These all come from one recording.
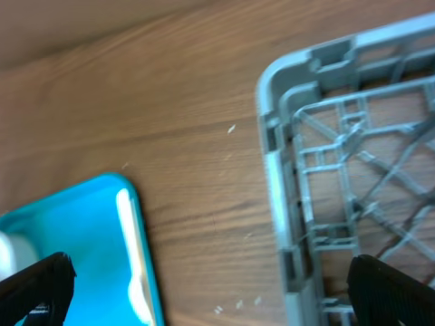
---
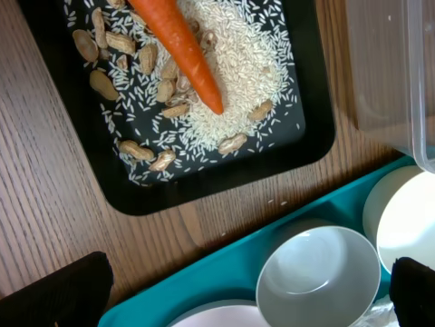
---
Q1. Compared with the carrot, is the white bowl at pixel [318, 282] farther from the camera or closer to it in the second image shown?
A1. farther

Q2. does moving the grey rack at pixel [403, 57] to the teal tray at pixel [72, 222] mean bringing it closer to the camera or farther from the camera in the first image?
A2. farther

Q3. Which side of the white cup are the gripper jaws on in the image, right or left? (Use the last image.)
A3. left

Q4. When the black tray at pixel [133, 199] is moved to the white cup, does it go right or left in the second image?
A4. right

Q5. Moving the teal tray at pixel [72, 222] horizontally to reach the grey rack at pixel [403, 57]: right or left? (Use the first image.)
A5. right

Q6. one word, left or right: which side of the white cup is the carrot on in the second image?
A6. left

